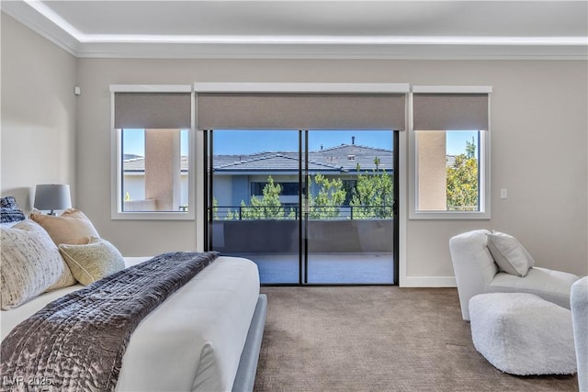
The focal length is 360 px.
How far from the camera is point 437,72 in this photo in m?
4.27

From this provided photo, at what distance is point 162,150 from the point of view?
170 inches

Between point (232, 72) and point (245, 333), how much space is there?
10.3ft

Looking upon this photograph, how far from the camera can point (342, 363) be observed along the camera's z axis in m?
2.46

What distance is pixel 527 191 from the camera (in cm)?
430

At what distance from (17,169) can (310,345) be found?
296 centimetres

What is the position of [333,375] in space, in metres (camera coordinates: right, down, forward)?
(0.25, 1.14, 2.31)

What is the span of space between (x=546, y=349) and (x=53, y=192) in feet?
13.1

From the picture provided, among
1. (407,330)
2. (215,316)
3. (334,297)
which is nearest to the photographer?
(215,316)

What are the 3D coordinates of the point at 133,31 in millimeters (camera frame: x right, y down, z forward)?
(-1732, -1777, 3939)

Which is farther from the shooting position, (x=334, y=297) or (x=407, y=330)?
(x=334, y=297)

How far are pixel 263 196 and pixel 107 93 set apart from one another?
2143mm

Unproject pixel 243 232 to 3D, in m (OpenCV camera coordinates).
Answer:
(-0.62, 0.45, 4.44)

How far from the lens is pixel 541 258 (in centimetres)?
432

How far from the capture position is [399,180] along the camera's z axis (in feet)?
14.2

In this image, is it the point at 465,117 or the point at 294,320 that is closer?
the point at 294,320

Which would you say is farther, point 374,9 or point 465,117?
point 465,117

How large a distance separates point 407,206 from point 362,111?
1.23 metres

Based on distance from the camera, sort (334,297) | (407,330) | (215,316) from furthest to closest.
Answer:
(334,297) > (407,330) > (215,316)

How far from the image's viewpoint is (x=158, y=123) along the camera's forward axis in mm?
4184

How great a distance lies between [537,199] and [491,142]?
0.87 m

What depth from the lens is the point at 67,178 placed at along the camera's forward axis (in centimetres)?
403

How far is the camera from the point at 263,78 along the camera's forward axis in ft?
13.9
